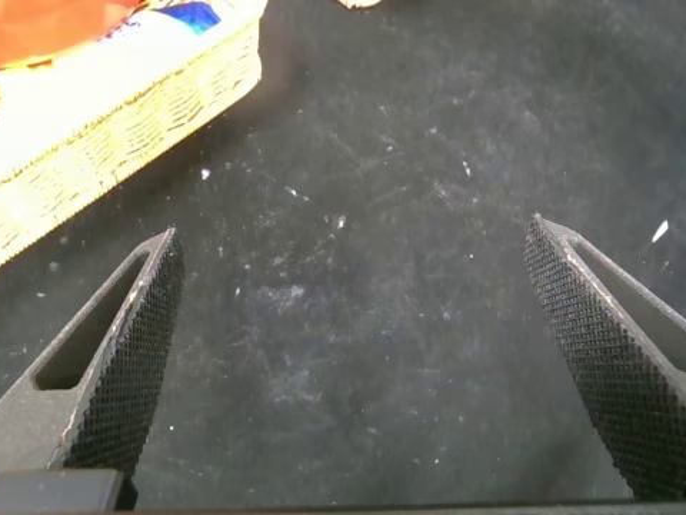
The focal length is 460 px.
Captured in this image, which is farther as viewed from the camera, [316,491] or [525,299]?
[525,299]

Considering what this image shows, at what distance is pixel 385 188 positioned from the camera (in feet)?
1.007

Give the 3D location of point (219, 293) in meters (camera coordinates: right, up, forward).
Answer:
(-0.072, -0.021, 0.264)

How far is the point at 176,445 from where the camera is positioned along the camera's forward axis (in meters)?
0.234

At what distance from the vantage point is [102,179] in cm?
26.0

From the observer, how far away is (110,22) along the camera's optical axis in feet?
0.833

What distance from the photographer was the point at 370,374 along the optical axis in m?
0.265

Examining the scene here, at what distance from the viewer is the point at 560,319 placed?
105 mm

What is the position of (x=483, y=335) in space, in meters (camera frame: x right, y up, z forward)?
(0.085, -0.047, 0.286)

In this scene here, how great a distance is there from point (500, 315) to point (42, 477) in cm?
27.1

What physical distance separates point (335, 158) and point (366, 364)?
0.442ft

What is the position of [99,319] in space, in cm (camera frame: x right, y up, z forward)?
(-4.7, -1.2, 8.6)

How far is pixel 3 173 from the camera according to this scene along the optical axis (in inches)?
7.85

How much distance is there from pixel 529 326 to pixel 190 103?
249mm

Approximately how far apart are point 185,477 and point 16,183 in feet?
0.547

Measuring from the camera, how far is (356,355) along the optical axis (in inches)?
10.50

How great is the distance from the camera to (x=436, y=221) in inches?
12.03

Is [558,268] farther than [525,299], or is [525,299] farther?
[525,299]

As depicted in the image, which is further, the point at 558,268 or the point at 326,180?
the point at 326,180

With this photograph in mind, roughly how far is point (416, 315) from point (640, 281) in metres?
0.162

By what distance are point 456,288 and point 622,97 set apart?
0.224 metres

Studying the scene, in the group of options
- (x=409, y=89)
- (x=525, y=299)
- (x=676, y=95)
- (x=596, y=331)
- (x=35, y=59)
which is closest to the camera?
(x=596, y=331)

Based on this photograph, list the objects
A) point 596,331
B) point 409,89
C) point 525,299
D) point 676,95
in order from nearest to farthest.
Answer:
1. point 596,331
2. point 525,299
3. point 409,89
4. point 676,95
